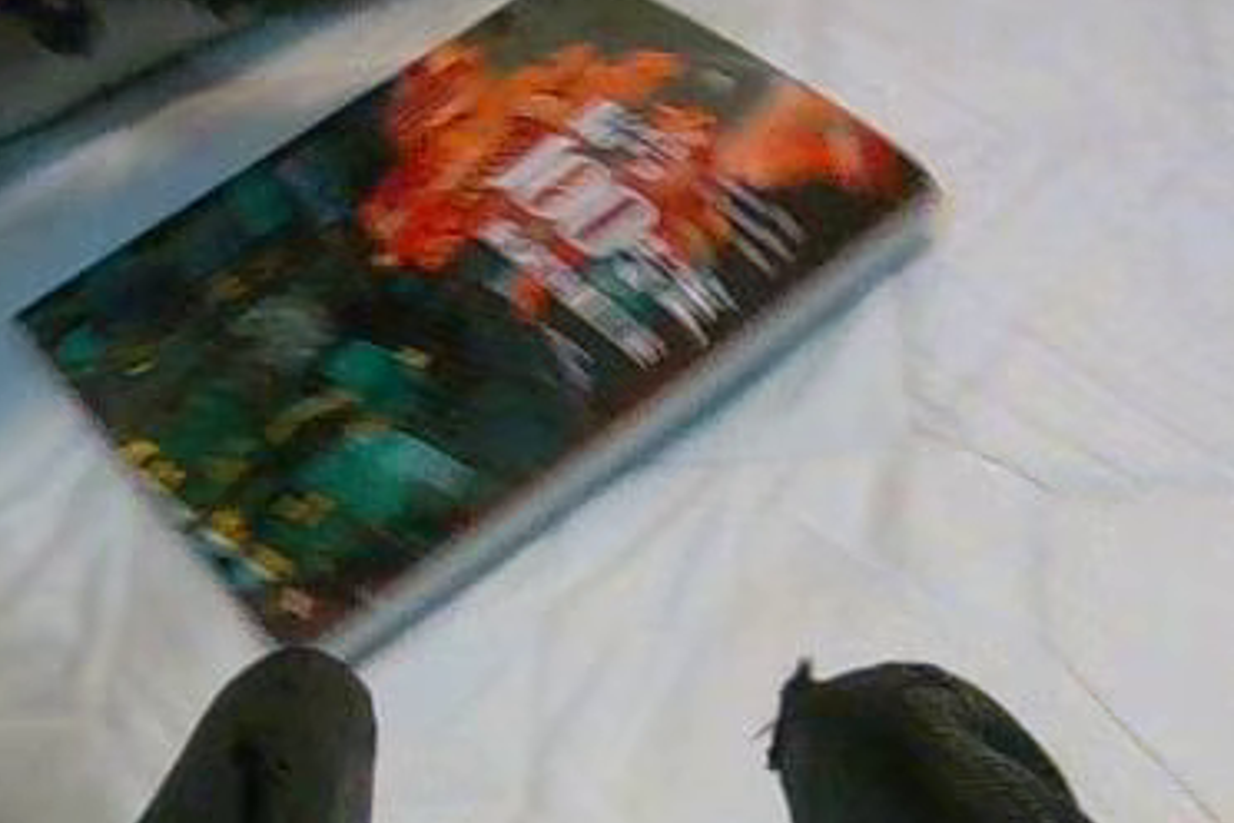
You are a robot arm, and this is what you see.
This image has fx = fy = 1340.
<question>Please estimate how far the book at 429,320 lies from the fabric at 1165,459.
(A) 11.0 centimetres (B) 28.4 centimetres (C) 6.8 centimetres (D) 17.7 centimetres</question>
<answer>D</answer>
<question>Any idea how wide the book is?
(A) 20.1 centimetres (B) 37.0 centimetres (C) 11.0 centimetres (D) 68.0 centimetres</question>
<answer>A</answer>
